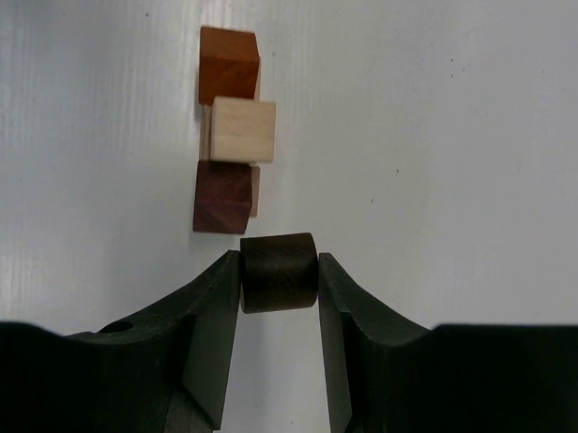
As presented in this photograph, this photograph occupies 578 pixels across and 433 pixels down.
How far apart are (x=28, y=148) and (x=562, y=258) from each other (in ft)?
1.430

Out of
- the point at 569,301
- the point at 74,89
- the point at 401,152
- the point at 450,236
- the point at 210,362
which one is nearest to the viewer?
the point at 210,362

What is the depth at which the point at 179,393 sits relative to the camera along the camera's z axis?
0.233ft

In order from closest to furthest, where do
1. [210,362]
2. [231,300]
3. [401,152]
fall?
[210,362] < [231,300] < [401,152]

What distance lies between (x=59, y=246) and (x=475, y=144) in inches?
12.33

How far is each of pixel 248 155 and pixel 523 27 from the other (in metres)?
0.267

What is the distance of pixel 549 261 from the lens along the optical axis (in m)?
0.334

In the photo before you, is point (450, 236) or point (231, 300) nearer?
point (231, 300)

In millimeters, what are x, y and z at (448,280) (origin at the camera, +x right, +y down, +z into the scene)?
(135, 54, 309)

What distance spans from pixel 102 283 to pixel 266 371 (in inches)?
5.28

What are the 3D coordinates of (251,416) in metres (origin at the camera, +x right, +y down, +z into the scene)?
(-0.028, 0.154, 0.282)

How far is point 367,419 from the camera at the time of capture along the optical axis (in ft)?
0.208

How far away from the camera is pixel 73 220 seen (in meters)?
0.232

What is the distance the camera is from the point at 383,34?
10.38 inches

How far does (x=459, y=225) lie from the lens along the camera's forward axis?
304mm

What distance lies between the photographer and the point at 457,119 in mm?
288

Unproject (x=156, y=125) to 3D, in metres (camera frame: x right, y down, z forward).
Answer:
(-0.085, -0.059, 0.236)

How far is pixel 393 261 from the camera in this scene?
29.3cm

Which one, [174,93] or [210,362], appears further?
[174,93]

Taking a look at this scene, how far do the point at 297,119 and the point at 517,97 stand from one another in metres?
0.191

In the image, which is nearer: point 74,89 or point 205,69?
point 205,69

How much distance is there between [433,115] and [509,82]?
0.251 feet

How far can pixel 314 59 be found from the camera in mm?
254
